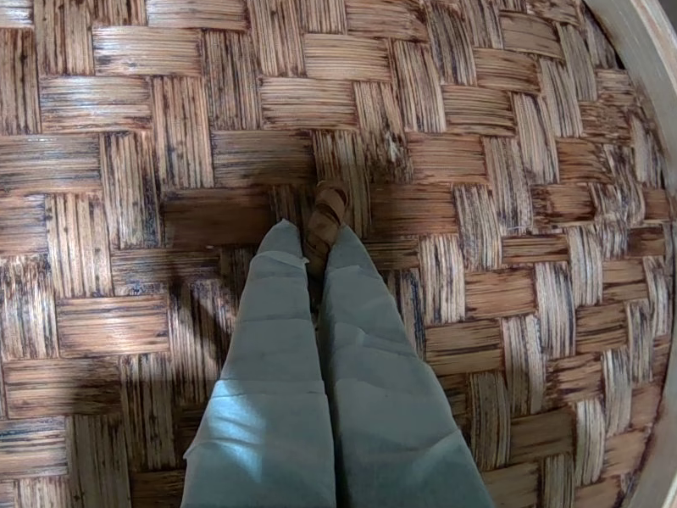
Operator: Please give distance of point (491,330) from the small twisted knot at (328,206). Give it in mm.
Robot: Looks like 59 mm.
Operator: Range to point (312,84)? Give it in mm.
Robot: It's about 144 mm away.
Operator: Pick the nearer of point (289,335) and the small twisted knot at (328,206).
Robot: Point (289,335) is in front.
Operator: Compute the norm of the vector from point (289,335) to point (563,360). Give it in mm.
Robot: Approximately 103 mm.
